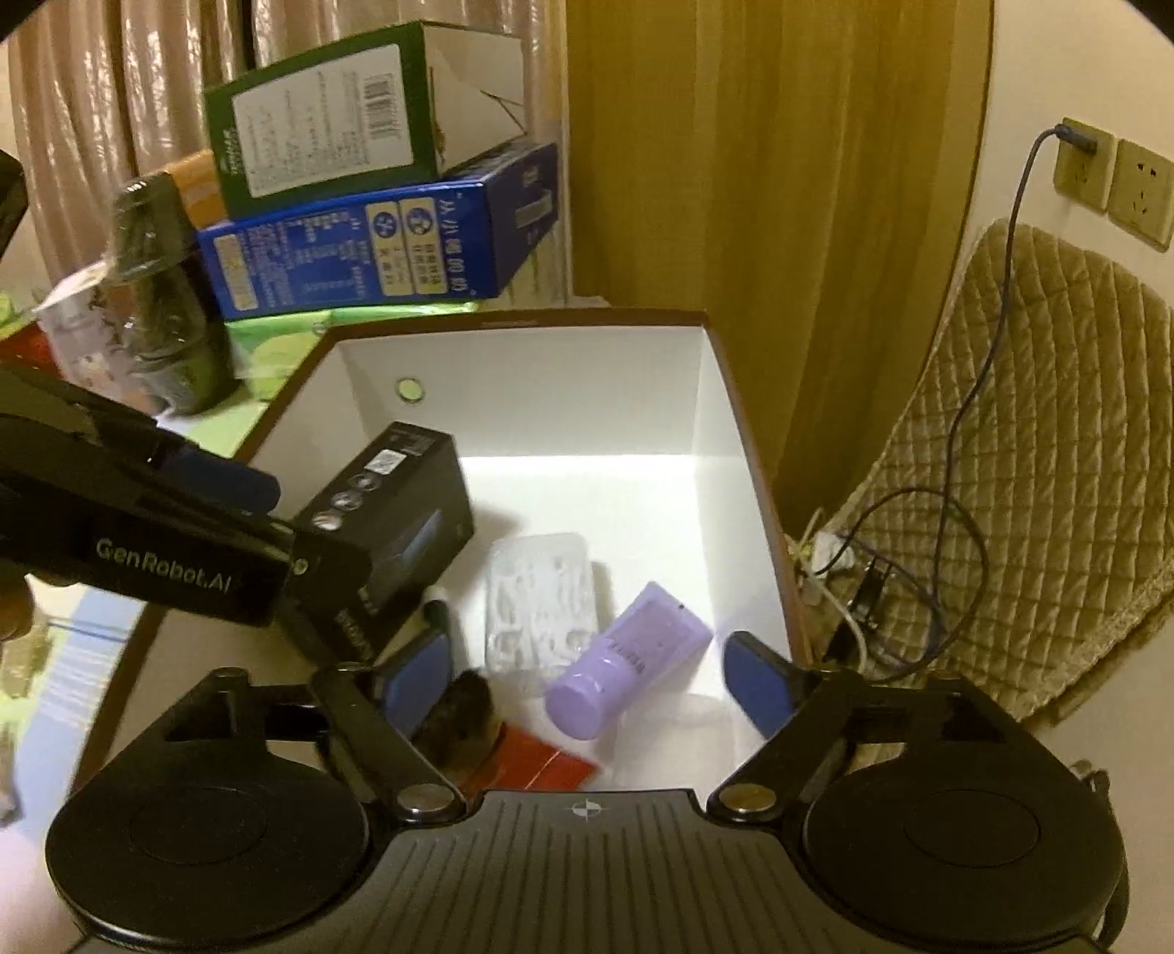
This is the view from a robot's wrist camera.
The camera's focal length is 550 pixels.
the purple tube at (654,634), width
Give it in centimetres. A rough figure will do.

3 centimetres

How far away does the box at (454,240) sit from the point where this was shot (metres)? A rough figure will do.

0.34 metres

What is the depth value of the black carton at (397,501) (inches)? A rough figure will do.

10 inches

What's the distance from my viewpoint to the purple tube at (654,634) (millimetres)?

274 millimetres

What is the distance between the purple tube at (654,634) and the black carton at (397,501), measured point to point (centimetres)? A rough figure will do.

15 centimetres

